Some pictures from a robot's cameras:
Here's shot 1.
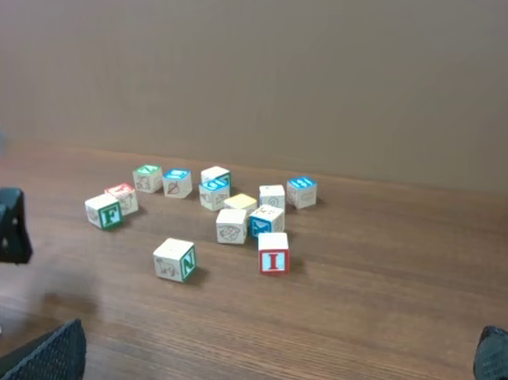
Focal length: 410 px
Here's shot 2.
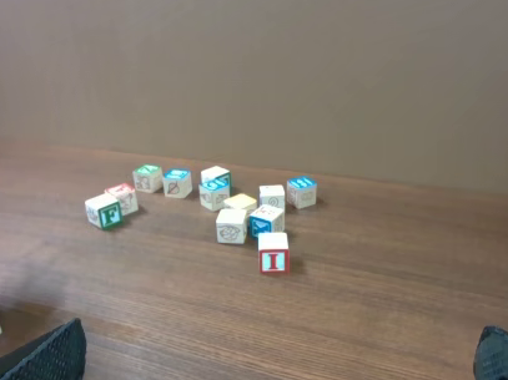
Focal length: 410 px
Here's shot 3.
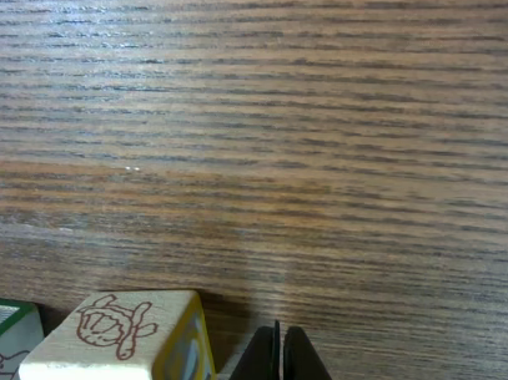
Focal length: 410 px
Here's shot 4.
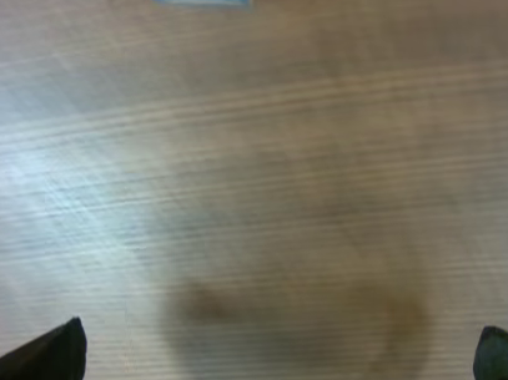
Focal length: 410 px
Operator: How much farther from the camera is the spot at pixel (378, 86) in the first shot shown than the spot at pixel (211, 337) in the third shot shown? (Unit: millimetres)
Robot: 445 mm.
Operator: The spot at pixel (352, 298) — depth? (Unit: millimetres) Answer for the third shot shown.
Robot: About 97 mm.
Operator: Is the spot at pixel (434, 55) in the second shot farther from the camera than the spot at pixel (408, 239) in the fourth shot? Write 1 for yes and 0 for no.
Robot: 1
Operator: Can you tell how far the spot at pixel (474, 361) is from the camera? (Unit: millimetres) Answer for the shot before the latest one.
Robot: About 96 mm.
